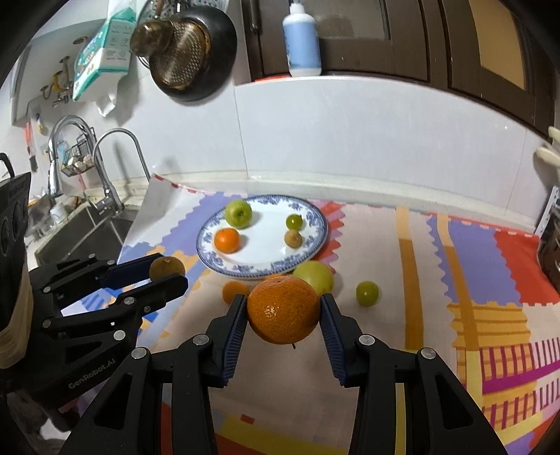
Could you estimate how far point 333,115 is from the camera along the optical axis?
31.6 cm

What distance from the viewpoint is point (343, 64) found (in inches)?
11.58

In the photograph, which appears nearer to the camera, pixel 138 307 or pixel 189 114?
pixel 138 307

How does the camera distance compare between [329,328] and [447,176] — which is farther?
[447,176]

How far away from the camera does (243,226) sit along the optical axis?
0.37m

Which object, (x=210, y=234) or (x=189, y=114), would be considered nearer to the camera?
(x=210, y=234)

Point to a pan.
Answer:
(188, 53)

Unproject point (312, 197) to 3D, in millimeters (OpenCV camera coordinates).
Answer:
(57, -85, 419)

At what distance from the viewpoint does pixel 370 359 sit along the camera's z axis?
0.06 metres

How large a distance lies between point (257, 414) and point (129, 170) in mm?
762

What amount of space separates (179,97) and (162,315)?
16.49 inches

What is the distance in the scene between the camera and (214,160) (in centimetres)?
45.3

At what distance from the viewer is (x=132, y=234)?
1.351 ft

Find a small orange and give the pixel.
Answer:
[234,292]

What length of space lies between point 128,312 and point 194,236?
1.001ft

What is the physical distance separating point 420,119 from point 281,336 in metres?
0.38

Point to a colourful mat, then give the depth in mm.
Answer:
(436,266), 265 mm

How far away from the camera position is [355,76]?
0.30m

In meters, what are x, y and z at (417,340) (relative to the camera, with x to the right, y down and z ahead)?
(0.151, 0.112, 0.189)

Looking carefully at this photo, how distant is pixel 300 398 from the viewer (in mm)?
163
